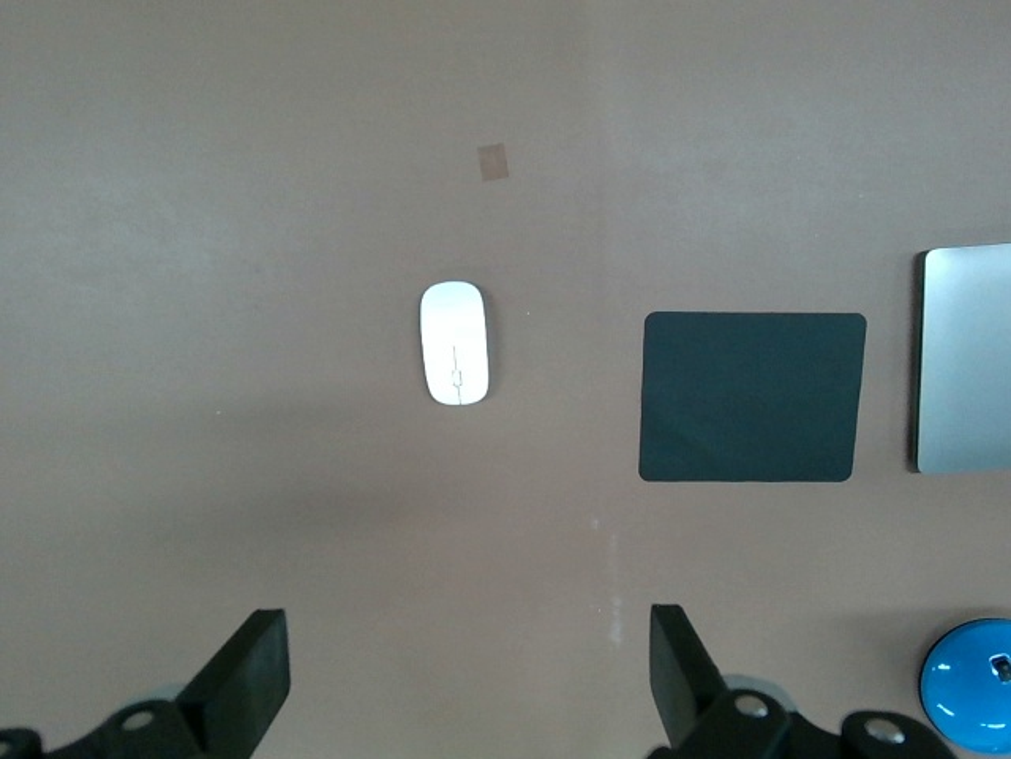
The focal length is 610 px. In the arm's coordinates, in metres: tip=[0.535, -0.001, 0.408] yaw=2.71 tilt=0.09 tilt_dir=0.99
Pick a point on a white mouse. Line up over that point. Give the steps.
White mouse: pixel (454, 336)
Going straight down, the gripper lands at: (505, 373)
Offset right in the image ≈ -0.044 m
Offset up in the image ≈ 0.037 m
Image right, in the arm's axes = (cos(yaw), sin(yaw)) = (cos(2.71), sin(2.71)) = (-0.908, 0.418)
Image up, in the arm's axes = (-sin(yaw), cos(yaw)) = (-0.418, -0.908)
Move = offset right × image right + offset up × image up = -0.044 × (-0.908, 0.418) + 0.037 × (-0.418, -0.908) = (0.024, -0.052) m
Target = tip + move = (0.535, -0.001) + (0.024, -0.052) = (0.559, -0.053) m
Distance to move = √(0.024² + (-0.052)²) = 0.057 m
Lined up before moving (within 0.02 m)? 0.057 ≥ 0.02, so no
